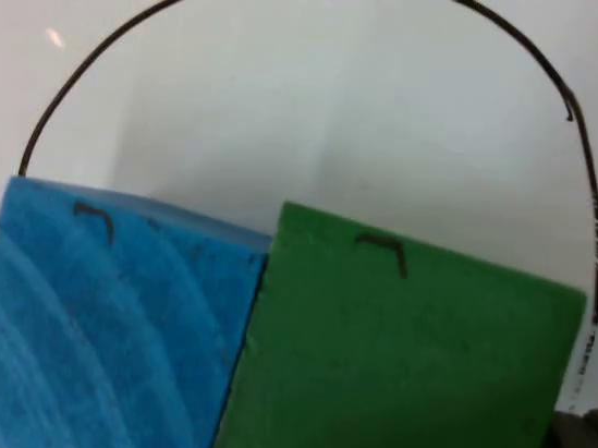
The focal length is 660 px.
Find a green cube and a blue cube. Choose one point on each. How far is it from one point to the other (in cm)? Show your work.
Green cube: pixel (398, 378), depth ≈ 10.7 cm
Blue cube: pixel (114, 300), depth ≈ 11.7 cm
Difference in the image plane ≈ 5.0 cm
Depth difference = 11.7 - 10.7 = 1.0 cm
Straight-line distance = √(difference in the image plane² + depth difference²) = √(5.0² + 1.0²) = 5.1 cm
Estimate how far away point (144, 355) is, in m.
0.12
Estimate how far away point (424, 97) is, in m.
0.16
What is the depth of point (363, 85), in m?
0.16
